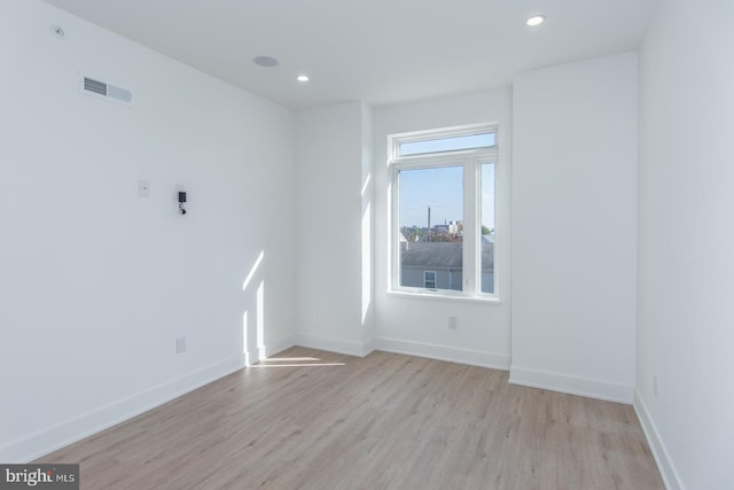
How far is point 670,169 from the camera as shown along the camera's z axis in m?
2.23

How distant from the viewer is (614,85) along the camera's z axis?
3152 mm

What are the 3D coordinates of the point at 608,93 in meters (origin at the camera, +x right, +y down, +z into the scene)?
(1.94, -1.22, 3.17)

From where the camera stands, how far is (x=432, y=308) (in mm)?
4223

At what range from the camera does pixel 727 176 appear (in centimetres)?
149

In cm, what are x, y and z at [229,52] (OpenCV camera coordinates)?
(-107, -150, 308)

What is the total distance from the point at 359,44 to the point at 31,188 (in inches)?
92.5

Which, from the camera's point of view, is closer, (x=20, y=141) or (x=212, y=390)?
(x=20, y=141)

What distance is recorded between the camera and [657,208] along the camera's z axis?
2480 millimetres

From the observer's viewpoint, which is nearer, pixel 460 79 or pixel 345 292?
pixel 460 79

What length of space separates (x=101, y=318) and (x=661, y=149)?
3.81 metres

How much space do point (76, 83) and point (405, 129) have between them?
2.90 metres

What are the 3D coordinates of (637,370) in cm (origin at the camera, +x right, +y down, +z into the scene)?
(210, 97, 306)

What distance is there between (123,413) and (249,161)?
8.00 feet

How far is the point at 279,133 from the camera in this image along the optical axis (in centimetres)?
440

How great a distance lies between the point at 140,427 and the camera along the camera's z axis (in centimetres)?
274

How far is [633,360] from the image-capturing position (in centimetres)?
312

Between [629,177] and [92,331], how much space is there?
162 inches

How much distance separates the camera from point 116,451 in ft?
8.01

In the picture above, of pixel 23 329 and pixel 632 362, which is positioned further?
pixel 632 362

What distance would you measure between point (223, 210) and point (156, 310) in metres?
1.07

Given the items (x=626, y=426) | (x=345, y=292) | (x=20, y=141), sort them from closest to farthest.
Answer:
(x=20, y=141) < (x=626, y=426) < (x=345, y=292)

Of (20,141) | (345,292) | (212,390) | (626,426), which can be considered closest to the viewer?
(20,141)
